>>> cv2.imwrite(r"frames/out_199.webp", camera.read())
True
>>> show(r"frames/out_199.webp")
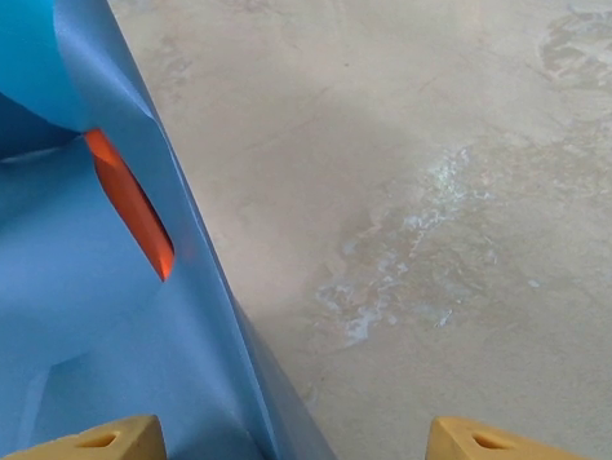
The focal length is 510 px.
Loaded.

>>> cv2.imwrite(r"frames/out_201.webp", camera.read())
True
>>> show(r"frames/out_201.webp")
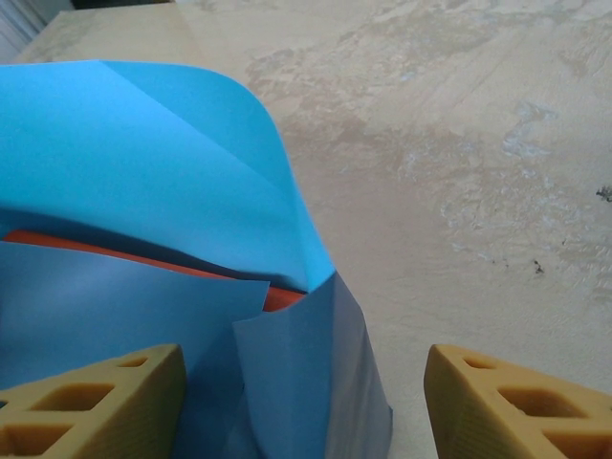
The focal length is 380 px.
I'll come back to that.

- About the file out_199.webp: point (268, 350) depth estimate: 27cm
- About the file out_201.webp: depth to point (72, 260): 12cm
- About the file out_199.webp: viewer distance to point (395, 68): 39cm
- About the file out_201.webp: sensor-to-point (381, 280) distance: 25cm
